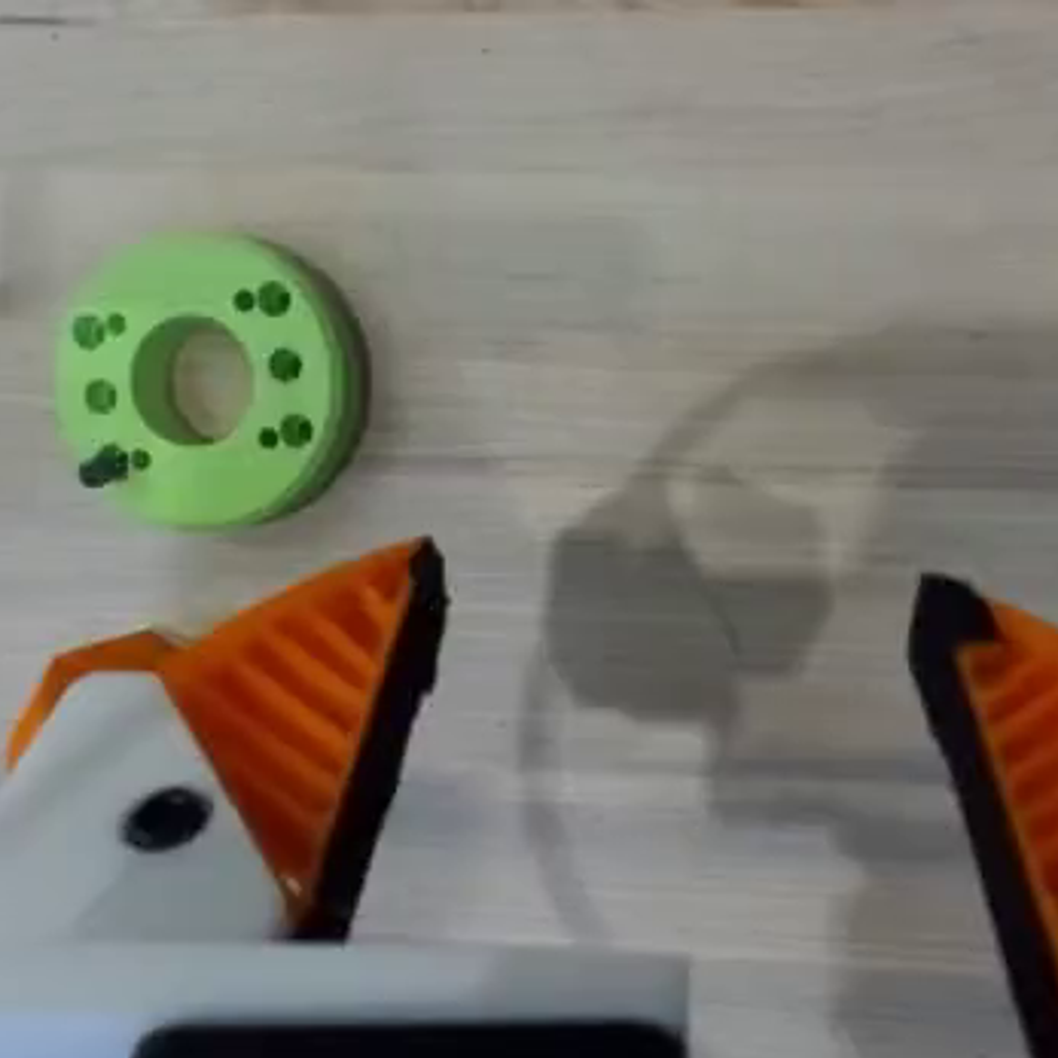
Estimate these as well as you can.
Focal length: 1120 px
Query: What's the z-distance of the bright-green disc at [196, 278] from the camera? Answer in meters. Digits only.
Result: 0.32
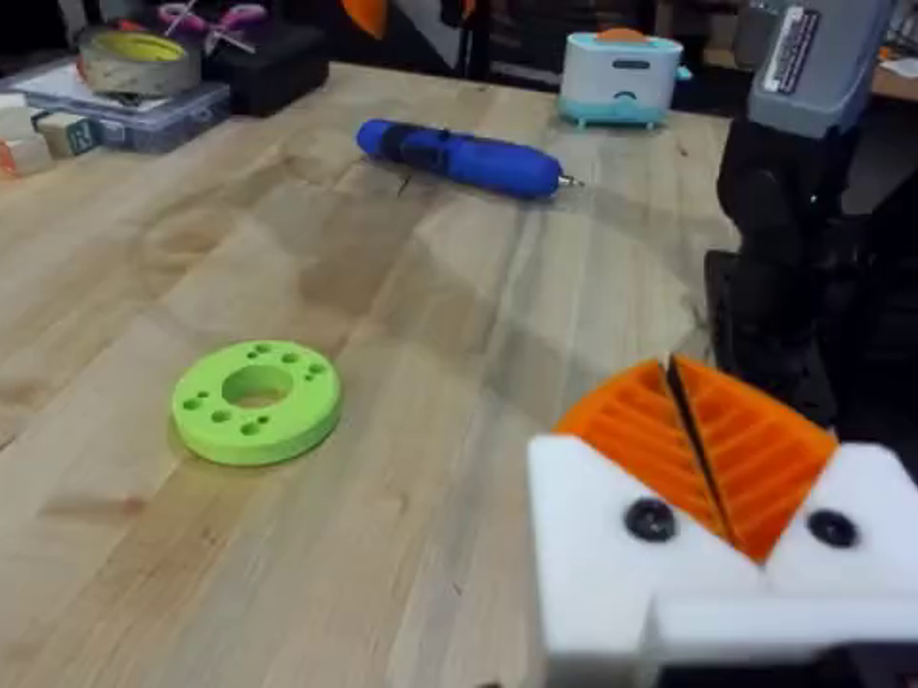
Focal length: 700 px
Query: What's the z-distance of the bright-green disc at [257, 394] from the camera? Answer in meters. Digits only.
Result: 0.40
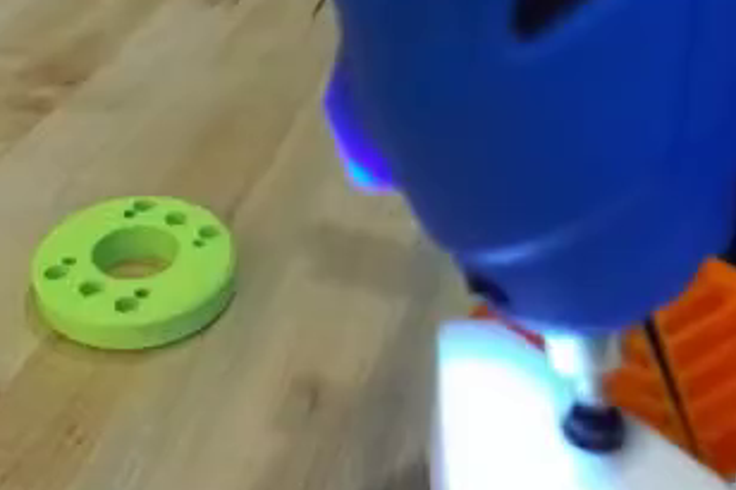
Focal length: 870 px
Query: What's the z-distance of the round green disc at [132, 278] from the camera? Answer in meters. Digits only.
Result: 0.40
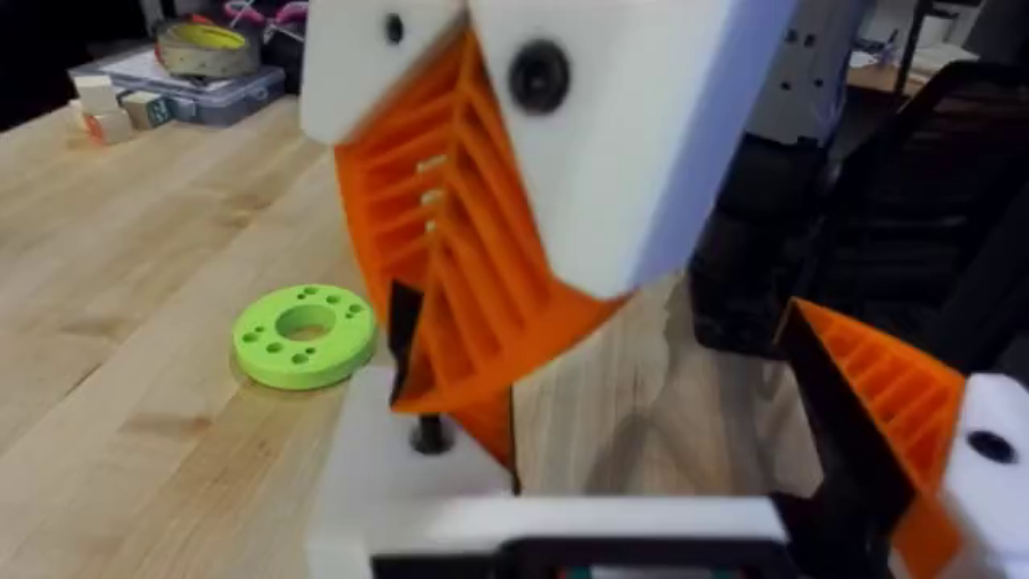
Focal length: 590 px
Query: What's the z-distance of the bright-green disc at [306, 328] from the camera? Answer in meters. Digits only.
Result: 0.40
